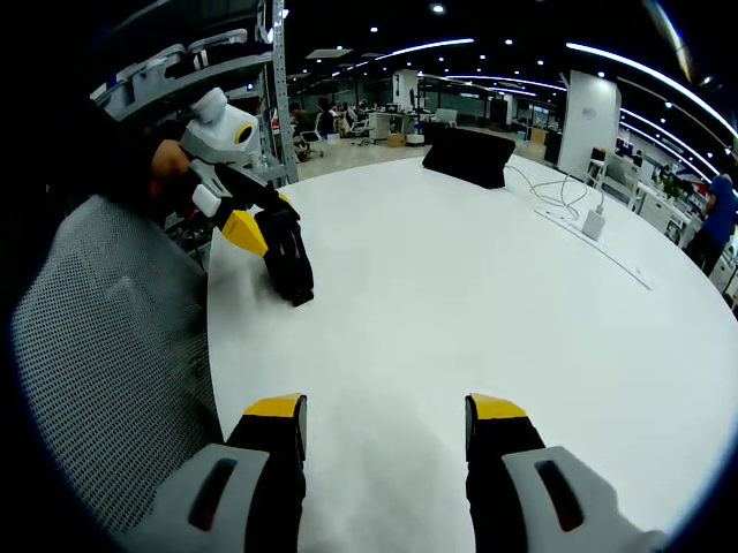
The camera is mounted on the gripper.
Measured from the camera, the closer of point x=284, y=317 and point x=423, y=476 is point x=423, y=476.
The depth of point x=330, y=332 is 220 mm.
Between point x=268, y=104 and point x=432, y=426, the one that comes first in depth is point x=432, y=426.
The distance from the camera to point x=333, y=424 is 155 mm.
